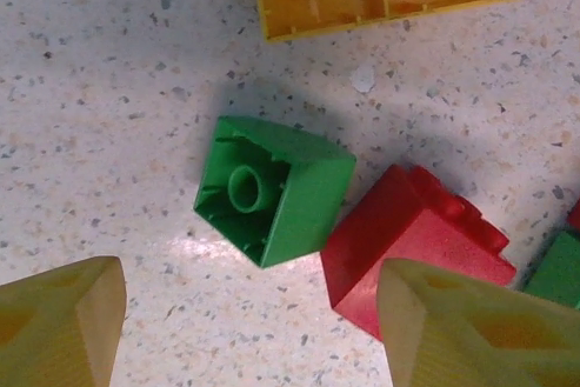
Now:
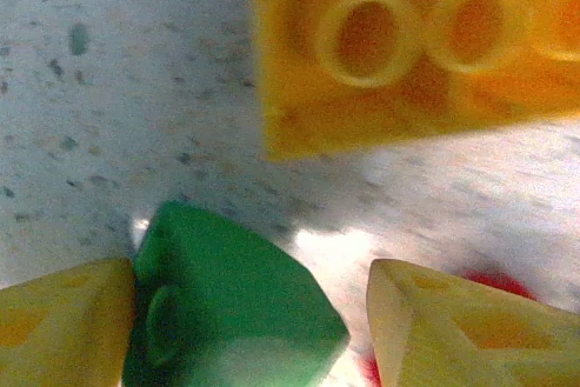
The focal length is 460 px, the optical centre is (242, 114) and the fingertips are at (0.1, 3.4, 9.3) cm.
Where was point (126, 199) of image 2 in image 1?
[195, 103]
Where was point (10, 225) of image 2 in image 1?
[126, 122]
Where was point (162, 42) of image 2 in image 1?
out of view
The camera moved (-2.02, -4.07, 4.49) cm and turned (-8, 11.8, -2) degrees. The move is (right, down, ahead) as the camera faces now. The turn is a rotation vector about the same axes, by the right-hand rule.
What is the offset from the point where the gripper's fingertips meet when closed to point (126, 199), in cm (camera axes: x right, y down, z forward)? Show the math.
In image 1: (195, 103)
Lens distortion: small
With the camera's turn undone = (195, 103) rotated by (8, -11.8, 2) degrees = (96, 32)
Shift in y = 32 − 199 = -167 px
Pixels from centre = 32 − 114 = -82 px
Depth = (focal length × move down − pixels from centre × move ahead) / shift = (460 × (-4.07) − (-82) × 4.49) / (-167) = (-1872.2 − (-368.18)) / (-167) = -1504.02 / (-167) = 9.0 cm
Right of the camera = (x − centre x) × depth / focal length = (126 − 242) × 9.0 / 460 = -2.3 cm
Down from the camera = (y − centre y) × depth / focal length = (199 − 114) × 9.0 / 460 = 1.7 cm
From the fingertips = (right, down, depth) − fingertips = (-2.3, 1.7, 9.0) − (0.1, 3.4, 9.3) = (-2.4, -1.7, -0.3) cm
Would closing now pinch that exact spot? maybe
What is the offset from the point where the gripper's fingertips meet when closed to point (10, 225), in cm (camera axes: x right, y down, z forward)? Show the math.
In image 1: (126, 122)
Lens distortion: small
With the camera's turn undone = (126, 122) rotated by (8, -11.8, 2) degrees = (17, 49)
Shift in y = 49 − 225 = -176 px
Pixels from centre = 49 − 114 = -65 px
Depth = (focal length × move down − pixels from centre × move ahead) / shift = (460 × (-4.07) − (-65) × 4.49) / (-176) = (-1872.2 − (-291.85)) / (-176) = -1580.35 / (-176) = 9.0 cm
Right of the camera = (x − centre x) × depth / focal length = (10 − 242) × 9.0 / 460 = -4.5 cm
Down from the camera = (y − centre y) × depth / focal length = (225 − 114) × 9.0 / 460 = 2.2 cm
From the fingertips = (right, down, depth) − fingertips = (-4.5, 2.2, 9.0) − (0.1, 3.4, 9.3) = (-4.6, -1.2, -0.3) cm
Would closing now pinch that exact spot? maybe
